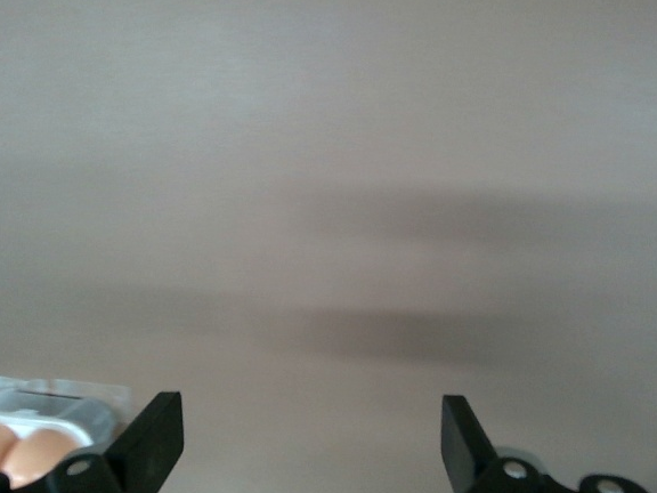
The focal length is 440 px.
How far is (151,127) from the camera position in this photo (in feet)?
0.935

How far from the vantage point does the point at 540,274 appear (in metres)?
0.286

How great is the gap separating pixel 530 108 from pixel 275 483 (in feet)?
1.050

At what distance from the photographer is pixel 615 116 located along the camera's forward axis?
26.2 cm

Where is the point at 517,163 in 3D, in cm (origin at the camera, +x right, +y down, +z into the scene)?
(11.9, -5.2, 27.2)

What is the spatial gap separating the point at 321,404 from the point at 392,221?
142mm

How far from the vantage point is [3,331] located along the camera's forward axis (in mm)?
325

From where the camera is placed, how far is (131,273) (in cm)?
30.8

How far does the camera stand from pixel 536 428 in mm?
311

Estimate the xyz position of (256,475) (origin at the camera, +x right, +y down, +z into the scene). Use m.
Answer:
(-0.055, 0.174, 0.336)

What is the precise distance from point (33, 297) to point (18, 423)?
84 mm

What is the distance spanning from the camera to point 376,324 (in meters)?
0.303

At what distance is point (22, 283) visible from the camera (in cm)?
31.6

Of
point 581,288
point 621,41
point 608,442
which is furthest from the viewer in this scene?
point 608,442

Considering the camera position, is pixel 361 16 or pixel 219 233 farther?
pixel 219 233

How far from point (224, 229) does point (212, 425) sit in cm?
14.8

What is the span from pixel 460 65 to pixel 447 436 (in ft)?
0.703

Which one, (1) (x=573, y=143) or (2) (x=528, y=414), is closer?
(1) (x=573, y=143)

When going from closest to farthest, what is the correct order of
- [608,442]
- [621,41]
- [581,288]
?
[621,41], [581,288], [608,442]

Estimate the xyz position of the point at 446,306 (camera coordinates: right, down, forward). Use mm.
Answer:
(80, 41, 296)

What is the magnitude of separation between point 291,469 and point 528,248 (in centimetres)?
23.6

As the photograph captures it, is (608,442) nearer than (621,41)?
No

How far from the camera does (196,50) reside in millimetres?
273
